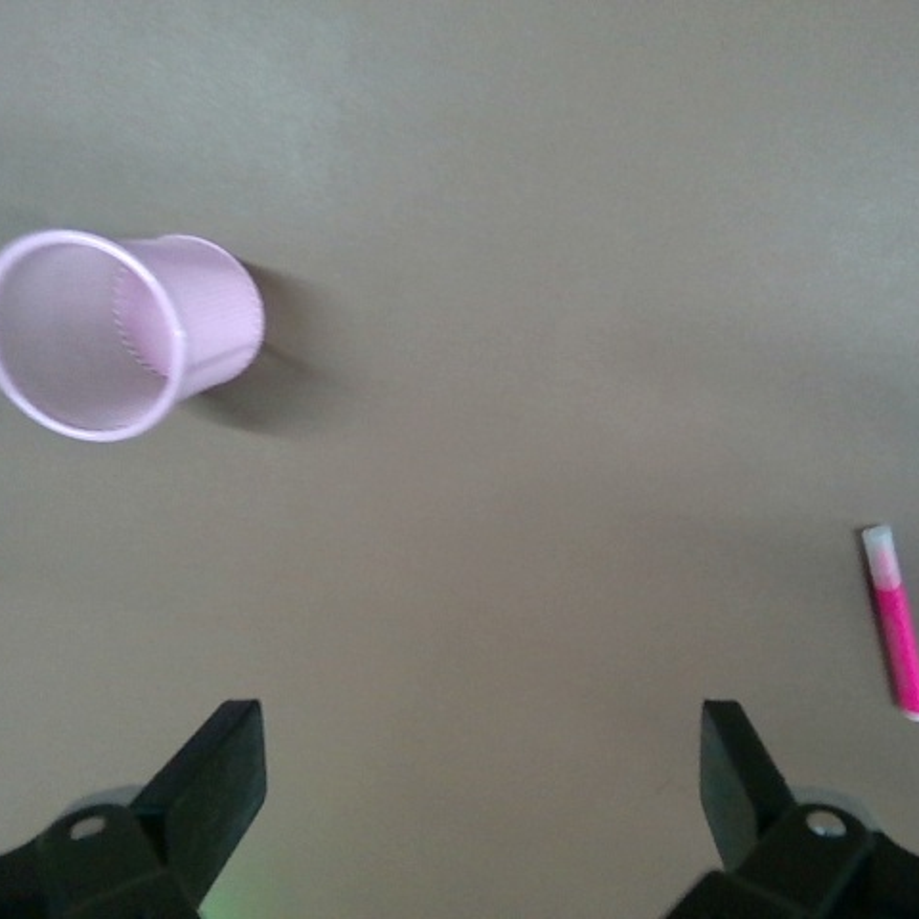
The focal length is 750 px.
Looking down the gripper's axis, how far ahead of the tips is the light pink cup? 23.5 centimetres
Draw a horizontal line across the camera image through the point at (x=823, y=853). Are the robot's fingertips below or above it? Above
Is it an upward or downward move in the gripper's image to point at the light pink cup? Up
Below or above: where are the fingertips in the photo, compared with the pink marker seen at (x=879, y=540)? Below
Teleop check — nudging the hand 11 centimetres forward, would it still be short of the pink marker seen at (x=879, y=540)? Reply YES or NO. YES
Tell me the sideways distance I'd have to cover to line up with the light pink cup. Left: 21.6 centimetres
